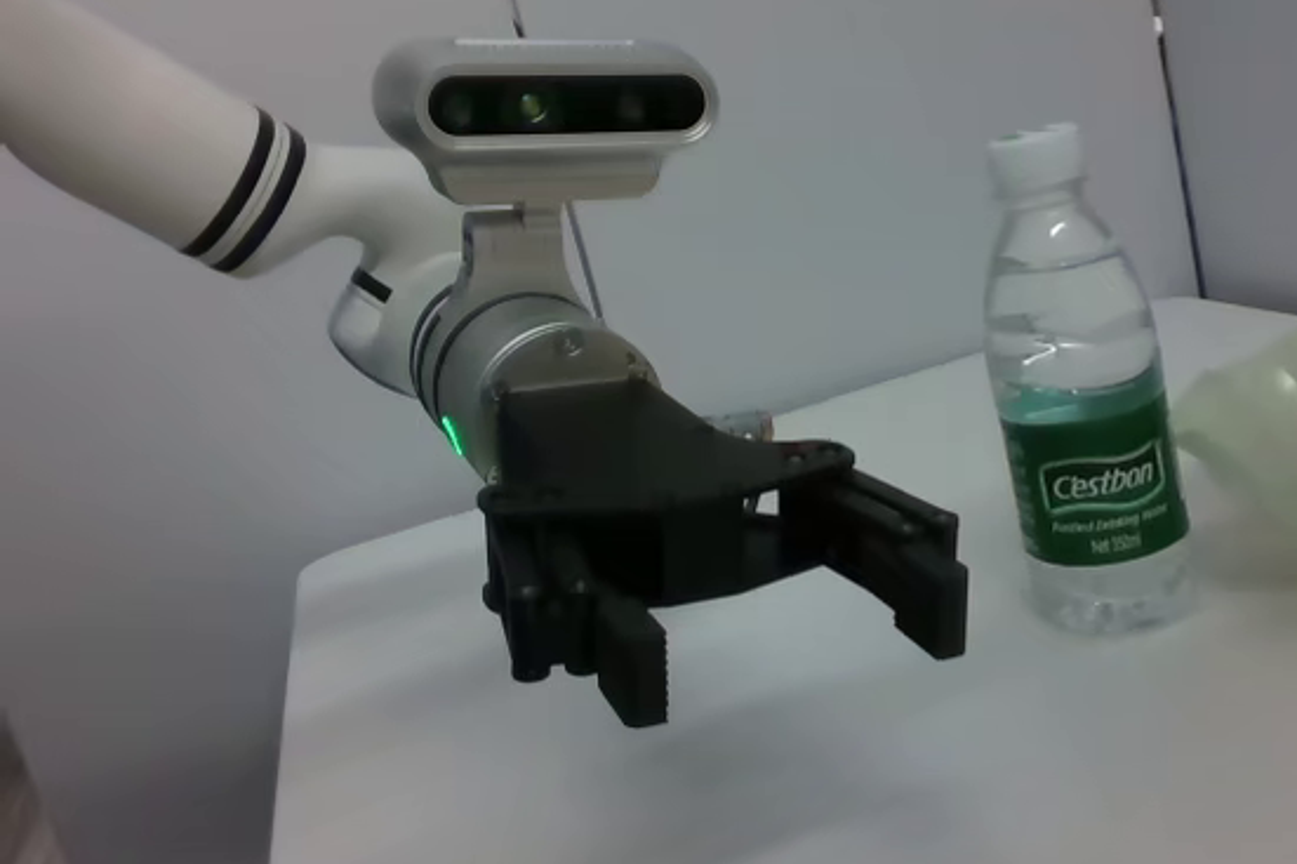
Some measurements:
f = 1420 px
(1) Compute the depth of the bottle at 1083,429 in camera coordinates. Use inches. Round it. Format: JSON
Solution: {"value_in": 19}
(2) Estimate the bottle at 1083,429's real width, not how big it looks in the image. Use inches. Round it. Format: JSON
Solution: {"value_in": 2}
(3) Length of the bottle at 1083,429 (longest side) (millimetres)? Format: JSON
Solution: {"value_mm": 176}
